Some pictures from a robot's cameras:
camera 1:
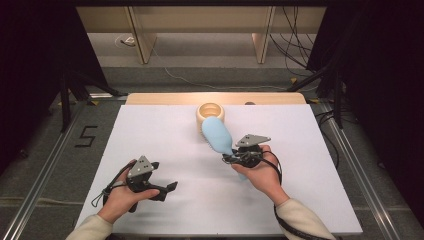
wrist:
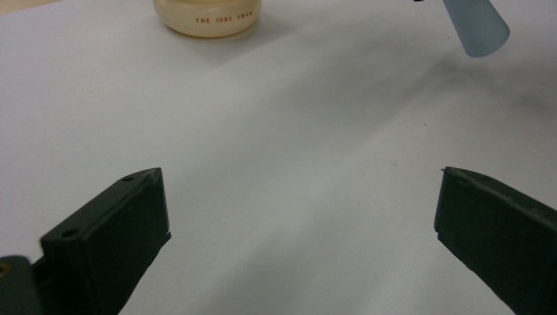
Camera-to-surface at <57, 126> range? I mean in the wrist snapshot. 184 millimetres
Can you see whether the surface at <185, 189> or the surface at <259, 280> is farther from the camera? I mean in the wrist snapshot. The surface at <185, 189>
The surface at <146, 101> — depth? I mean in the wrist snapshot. 207 millimetres
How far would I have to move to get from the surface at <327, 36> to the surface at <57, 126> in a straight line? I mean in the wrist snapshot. 246 millimetres
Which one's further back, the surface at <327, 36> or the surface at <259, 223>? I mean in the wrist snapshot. The surface at <327, 36>
